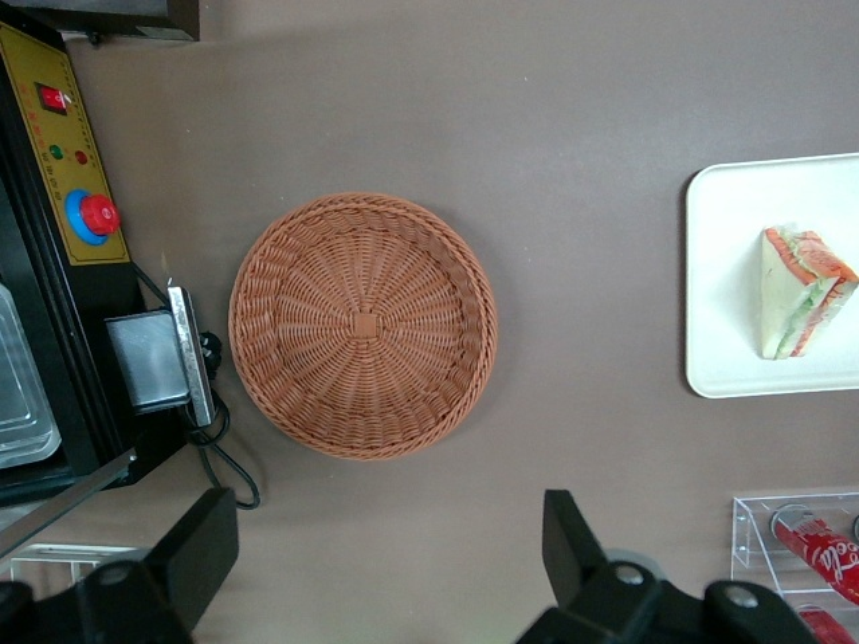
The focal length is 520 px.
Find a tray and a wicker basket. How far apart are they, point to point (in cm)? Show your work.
Tray: pixel (734, 200), depth: about 57.2 cm
Wicker basket: pixel (365, 322), depth: about 59.7 cm
Offset in the image plane: about 43.3 cm
Depth offset = 59.7 - 57.2 = 2.5 cm
Distance = sqrt(offset in the image plane^2 + depth offset^2) = sqrt(43.3^2 + 2.5^2) = 43.4 cm
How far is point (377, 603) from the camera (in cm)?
68.0
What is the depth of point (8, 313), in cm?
51.0
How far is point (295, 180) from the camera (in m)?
0.589
